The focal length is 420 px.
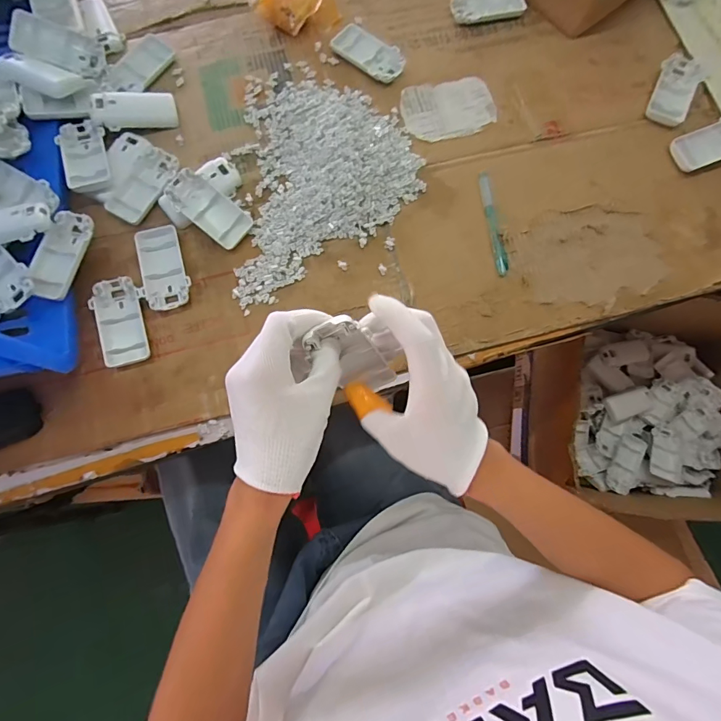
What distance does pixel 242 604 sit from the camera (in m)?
0.30

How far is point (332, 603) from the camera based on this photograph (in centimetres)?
42.0

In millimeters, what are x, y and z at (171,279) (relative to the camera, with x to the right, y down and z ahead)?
(-211, -91, 460)

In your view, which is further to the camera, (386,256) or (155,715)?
(386,256)

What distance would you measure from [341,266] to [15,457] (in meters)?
0.39

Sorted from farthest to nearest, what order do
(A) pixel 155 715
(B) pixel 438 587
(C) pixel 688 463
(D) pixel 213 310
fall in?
(C) pixel 688 463, (D) pixel 213 310, (B) pixel 438 587, (A) pixel 155 715

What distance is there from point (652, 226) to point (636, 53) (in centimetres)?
24.3

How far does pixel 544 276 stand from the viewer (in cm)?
47.6

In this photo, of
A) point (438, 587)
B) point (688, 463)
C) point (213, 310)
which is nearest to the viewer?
point (438, 587)

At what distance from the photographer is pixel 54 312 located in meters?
0.42

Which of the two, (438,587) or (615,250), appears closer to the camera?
(438,587)

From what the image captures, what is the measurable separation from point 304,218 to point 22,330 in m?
0.31

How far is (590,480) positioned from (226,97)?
767 millimetres

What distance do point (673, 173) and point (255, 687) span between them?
72.5 centimetres

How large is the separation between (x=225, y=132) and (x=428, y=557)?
1.776ft

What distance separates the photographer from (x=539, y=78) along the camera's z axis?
52.7 cm

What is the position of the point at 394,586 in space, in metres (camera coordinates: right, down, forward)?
(0.034, 0.226, 0.422)

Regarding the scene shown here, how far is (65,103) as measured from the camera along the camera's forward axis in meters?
0.47

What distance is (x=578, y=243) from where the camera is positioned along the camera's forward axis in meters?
0.49

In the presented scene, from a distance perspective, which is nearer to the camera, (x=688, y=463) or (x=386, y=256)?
(x=386, y=256)

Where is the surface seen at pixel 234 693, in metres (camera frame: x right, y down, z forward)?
(-0.096, 0.253, 0.320)

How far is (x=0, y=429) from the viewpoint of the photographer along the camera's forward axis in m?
0.41

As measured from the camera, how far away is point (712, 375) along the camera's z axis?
28.12 inches
